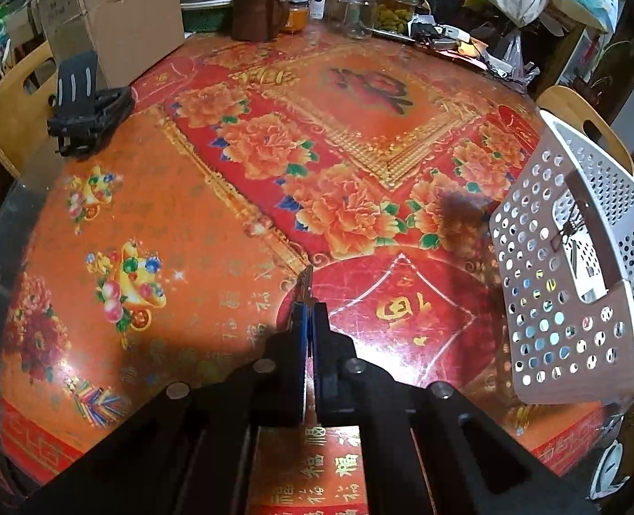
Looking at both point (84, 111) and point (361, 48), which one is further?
point (361, 48)

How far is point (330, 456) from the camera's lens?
14.8cm

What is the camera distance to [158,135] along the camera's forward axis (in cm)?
25.2

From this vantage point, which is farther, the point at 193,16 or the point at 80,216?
the point at 193,16

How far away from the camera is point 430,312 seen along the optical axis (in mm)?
202

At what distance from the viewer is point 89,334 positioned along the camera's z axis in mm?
155

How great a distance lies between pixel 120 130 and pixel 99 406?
0.301 meters

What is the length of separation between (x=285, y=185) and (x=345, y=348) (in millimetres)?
178

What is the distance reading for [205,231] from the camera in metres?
0.209

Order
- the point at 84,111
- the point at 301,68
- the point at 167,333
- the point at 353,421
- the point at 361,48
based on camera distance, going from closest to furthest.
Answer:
the point at 353,421 → the point at 167,333 → the point at 84,111 → the point at 301,68 → the point at 361,48

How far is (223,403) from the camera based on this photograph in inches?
2.54

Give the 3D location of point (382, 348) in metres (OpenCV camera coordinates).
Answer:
(0.046, 0.065, 0.186)

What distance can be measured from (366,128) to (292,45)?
0.877 feet

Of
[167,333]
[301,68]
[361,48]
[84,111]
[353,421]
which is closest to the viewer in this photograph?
[353,421]

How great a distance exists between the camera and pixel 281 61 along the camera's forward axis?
351 mm

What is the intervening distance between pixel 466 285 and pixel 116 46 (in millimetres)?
515

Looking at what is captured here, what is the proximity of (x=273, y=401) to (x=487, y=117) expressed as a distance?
504 millimetres

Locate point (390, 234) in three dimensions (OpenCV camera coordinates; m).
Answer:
(0.063, -0.019, 0.229)

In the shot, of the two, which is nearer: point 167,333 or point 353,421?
point 353,421

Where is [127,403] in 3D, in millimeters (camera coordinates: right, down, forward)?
(-130, 105, 142)

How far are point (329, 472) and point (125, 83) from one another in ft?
1.701

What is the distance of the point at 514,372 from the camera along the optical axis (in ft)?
0.551

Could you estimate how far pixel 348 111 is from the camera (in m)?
0.304
